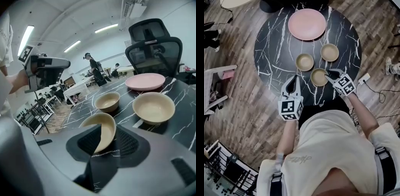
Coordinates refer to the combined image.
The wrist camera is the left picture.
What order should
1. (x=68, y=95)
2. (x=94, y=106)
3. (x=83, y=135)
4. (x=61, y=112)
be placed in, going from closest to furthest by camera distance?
1. (x=83, y=135)
2. (x=94, y=106)
3. (x=68, y=95)
4. (x=61, y=112)

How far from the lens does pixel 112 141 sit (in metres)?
0.132

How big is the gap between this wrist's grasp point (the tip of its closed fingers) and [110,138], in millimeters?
71

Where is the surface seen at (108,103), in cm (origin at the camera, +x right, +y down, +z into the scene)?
(5.3, 2.7, 27.8)

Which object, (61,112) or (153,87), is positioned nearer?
(153,87)

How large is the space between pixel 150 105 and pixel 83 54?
529.0 centimetres

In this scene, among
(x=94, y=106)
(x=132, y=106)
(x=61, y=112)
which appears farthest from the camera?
(x=61, y=112)

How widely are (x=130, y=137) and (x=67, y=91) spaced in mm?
1809

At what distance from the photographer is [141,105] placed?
0.532ft

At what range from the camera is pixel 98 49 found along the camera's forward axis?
11.484ft

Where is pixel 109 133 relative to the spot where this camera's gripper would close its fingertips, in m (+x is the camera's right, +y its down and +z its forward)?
(0.021, 0.054, 0.045)

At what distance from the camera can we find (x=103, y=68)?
13.902 feet

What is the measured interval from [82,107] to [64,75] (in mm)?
5873

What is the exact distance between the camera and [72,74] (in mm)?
5220

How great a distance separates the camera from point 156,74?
0.248 m

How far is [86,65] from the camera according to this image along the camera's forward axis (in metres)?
4.469

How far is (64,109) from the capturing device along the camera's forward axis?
2.764 metres

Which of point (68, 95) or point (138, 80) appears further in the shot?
point (68, 95)

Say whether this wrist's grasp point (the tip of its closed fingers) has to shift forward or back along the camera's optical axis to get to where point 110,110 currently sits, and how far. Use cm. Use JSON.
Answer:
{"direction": "forward", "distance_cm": 10.2}

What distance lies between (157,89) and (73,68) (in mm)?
5933

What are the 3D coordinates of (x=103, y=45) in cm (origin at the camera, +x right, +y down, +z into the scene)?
(23.0, -371.8, 327.8)

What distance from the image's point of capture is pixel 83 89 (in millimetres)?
1435

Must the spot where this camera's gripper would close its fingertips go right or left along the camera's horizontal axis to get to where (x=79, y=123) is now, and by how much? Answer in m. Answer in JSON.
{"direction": "left", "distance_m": 0.101}

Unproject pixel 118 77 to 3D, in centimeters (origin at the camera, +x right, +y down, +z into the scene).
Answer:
(124.2, -130.4, 337.6)

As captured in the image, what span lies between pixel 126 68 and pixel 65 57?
19.059 feet

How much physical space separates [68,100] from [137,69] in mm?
1979

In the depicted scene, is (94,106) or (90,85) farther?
(90,85)
